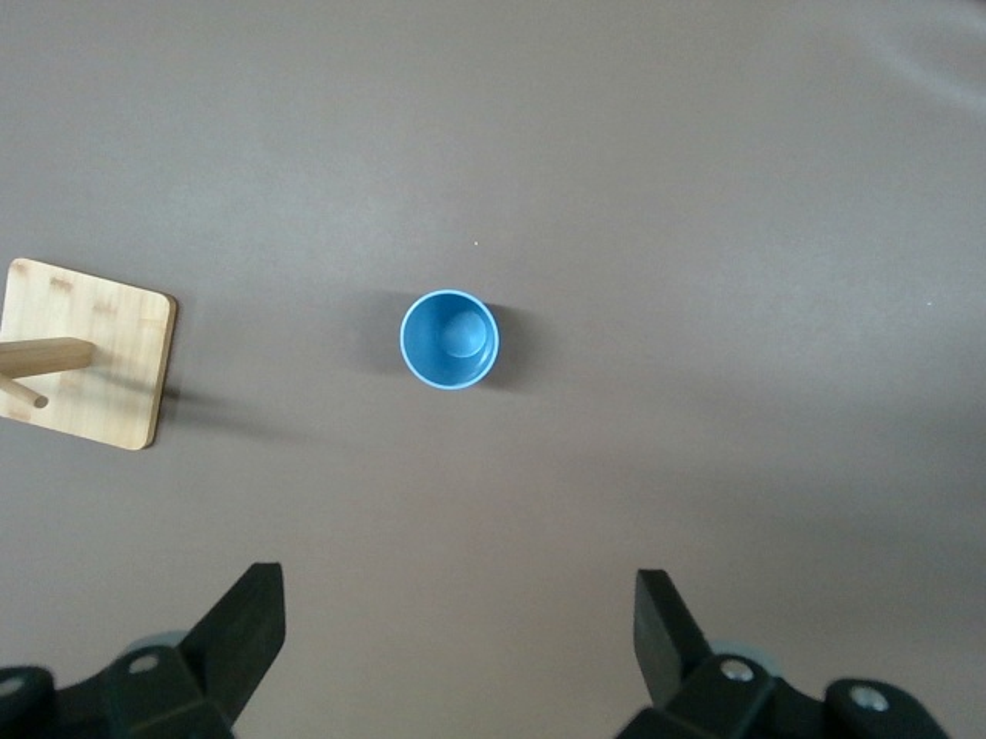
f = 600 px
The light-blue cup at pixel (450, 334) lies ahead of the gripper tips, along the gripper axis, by 0.416m.
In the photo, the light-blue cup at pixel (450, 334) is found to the left of the gripper.
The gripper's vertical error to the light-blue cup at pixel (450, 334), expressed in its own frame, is 0.066m up.
